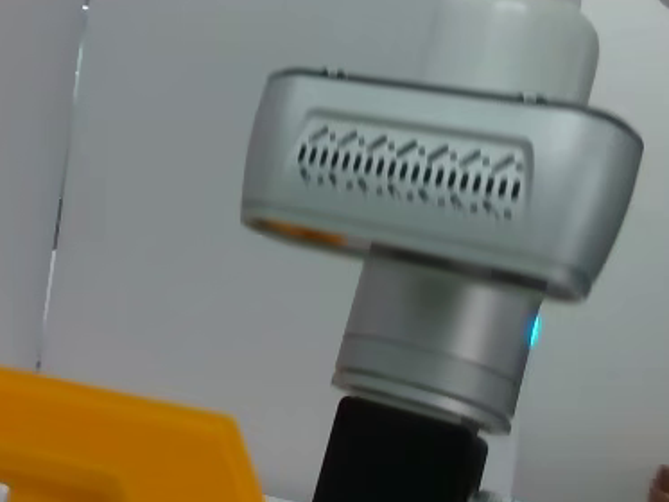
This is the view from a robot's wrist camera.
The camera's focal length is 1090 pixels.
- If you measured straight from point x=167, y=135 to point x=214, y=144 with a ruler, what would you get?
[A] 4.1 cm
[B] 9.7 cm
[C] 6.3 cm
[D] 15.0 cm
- A
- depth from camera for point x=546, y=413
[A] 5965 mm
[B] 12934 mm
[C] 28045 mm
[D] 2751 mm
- D
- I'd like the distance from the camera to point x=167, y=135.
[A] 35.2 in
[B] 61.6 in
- A
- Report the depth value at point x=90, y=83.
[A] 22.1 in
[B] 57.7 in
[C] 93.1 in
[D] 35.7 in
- D
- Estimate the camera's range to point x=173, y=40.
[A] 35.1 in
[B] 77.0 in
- A
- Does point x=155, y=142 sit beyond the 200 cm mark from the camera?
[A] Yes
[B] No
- B
